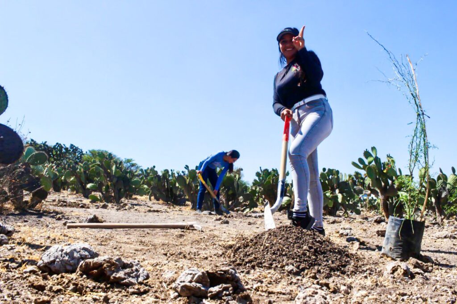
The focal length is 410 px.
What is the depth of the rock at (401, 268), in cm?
253.5
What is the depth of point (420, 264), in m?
2.69
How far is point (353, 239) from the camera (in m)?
3.86
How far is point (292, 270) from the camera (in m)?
2.67
